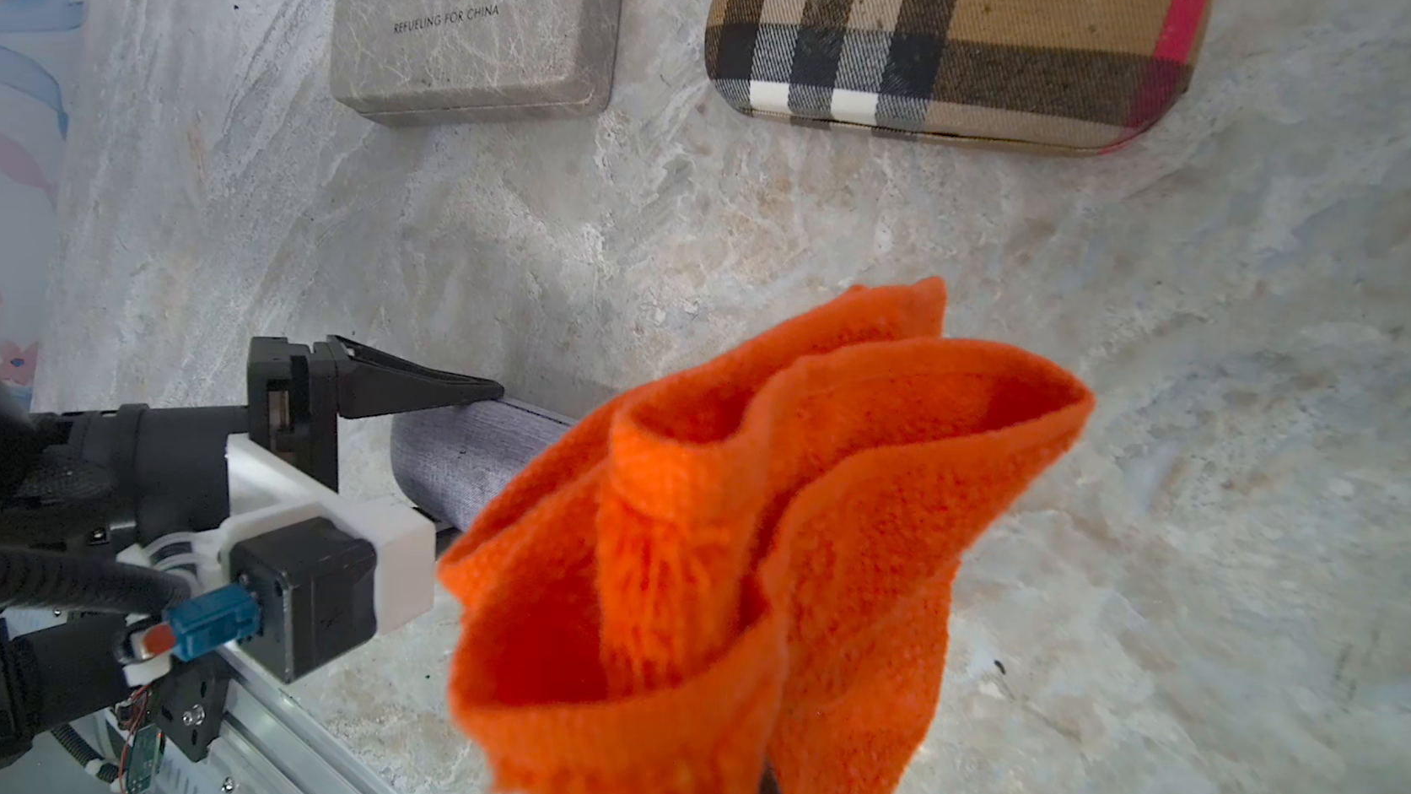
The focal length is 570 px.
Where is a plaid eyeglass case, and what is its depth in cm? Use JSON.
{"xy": [988, 31], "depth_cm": 18.4}
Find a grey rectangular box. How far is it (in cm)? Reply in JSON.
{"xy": [476, 31], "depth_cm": 26.6}
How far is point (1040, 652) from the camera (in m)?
0.208
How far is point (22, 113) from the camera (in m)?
0.508
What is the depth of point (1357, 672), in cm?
17.5
